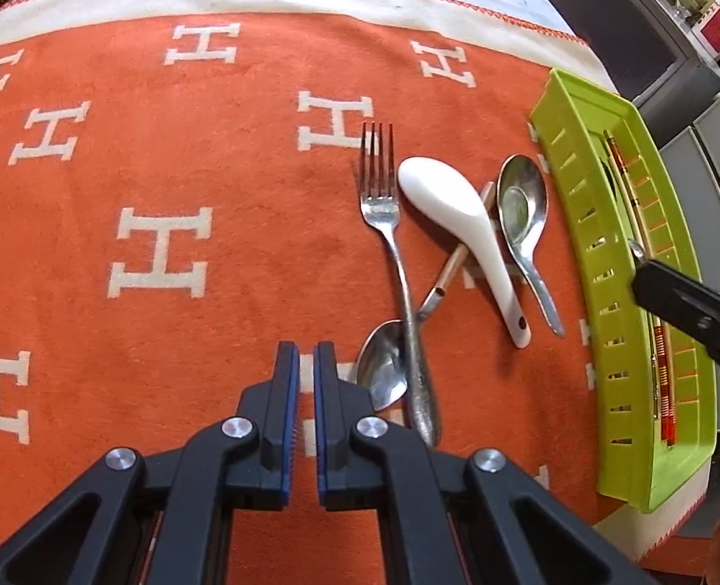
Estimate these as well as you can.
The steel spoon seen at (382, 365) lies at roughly 169 mm from the camera.
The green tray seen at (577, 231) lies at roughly 226 mm from the camera.
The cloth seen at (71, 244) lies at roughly 144 mm from the camera.
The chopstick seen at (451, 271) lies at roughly 187 mm from the camera.
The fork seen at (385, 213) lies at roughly 193 mm from the camera.
